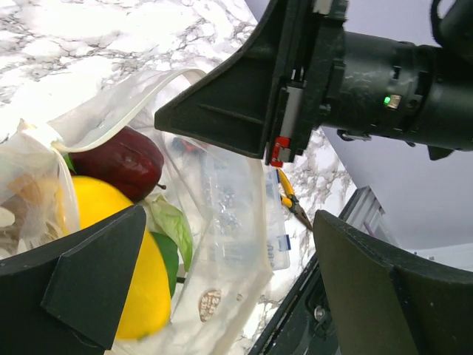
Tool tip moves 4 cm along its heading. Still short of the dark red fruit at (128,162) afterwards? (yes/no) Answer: yes
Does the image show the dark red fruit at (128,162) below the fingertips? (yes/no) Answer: no
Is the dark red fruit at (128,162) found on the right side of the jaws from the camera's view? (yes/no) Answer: no
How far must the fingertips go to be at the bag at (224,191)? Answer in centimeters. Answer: 31.6 cm
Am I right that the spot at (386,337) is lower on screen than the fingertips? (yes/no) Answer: yes
